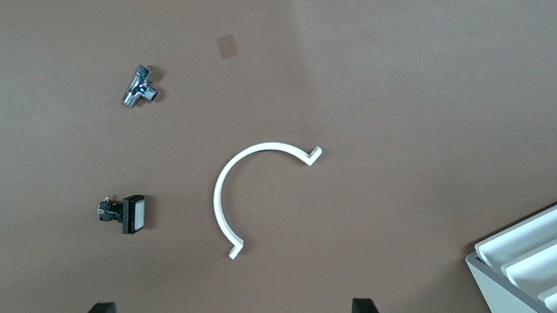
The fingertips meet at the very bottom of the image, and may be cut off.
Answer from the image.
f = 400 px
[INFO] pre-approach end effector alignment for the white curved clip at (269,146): right by 0.8 inches, up by 1.8 inches
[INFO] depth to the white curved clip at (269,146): 21.9 inches
